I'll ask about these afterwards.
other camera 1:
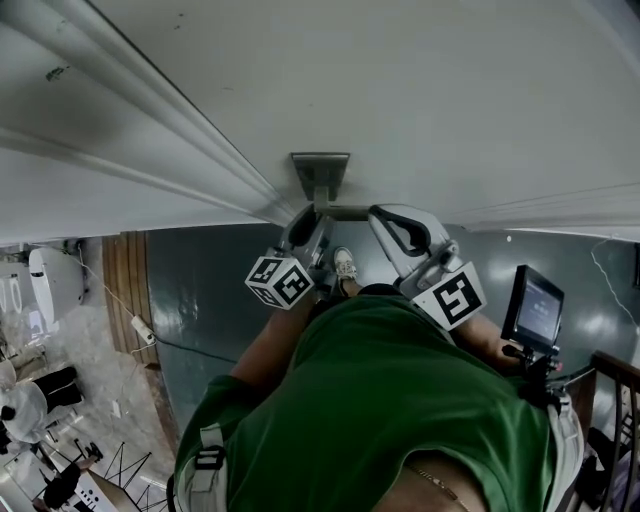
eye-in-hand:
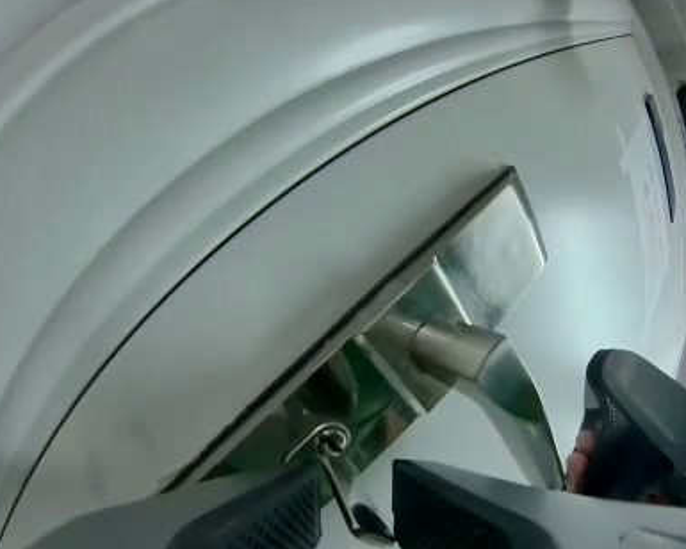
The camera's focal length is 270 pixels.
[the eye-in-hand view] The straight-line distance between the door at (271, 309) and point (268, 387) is 4.2 cm.
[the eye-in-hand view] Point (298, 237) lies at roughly 13.9 cm from the camera.
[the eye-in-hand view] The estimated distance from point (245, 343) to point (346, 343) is 5.2 cm.
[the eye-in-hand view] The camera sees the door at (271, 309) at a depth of 13.4 cm.
